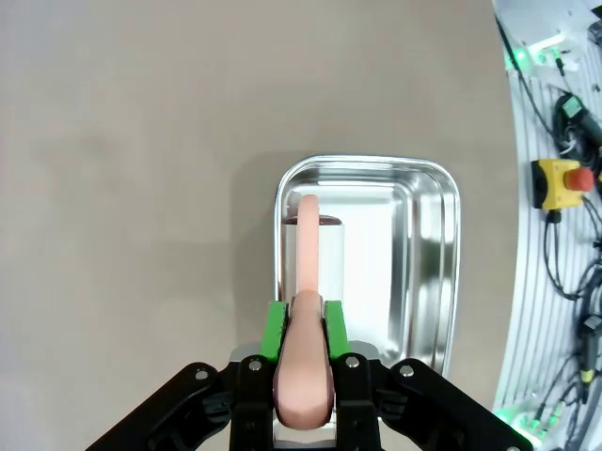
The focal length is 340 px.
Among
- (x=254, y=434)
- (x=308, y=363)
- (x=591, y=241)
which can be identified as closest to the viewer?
(x=254, y=434)

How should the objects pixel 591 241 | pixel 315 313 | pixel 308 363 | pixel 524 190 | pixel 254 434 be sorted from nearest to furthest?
pixel 254 434, pixel 308 363, pixel 315 313, pixel 524 190, pixel 591 241

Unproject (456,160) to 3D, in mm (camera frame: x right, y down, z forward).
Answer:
(138, -62, 277)

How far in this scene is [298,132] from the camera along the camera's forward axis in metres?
0.25

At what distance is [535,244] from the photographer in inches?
18.76

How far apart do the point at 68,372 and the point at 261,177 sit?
238 mm

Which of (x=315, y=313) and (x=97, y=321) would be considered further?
(x=97, y=321)

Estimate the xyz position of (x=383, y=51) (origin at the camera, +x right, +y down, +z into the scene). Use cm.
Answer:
(7.1, -15.4, 26.0)

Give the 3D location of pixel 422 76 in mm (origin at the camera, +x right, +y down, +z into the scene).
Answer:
(108, -136, 267)

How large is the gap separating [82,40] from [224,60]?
132 millimetres

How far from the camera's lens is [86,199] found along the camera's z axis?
228mm

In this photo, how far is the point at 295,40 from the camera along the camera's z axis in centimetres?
24.8

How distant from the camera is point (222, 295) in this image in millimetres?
251

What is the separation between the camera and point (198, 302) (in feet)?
0.81

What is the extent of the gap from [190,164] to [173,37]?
110mm

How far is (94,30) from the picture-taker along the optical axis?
218mm

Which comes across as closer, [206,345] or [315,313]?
[315,313]

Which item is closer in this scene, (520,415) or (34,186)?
(34,186)

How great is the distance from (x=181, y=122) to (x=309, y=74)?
0.351ft

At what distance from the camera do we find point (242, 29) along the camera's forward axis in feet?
0.79

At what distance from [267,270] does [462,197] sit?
0.592 ft

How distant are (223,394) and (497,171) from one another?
303 mm

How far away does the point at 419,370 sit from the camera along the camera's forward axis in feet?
0.33
